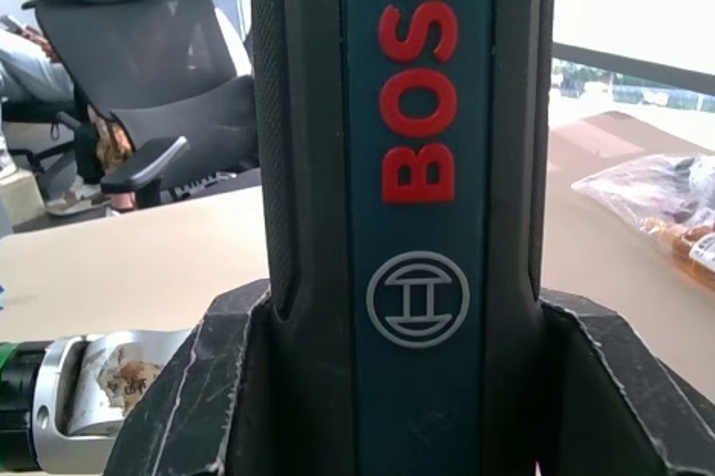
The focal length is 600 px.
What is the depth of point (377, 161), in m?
0.064
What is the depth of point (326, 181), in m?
0.065
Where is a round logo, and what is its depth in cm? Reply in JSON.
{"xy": [420, 290], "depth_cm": 6.7}
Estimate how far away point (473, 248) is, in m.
0.067
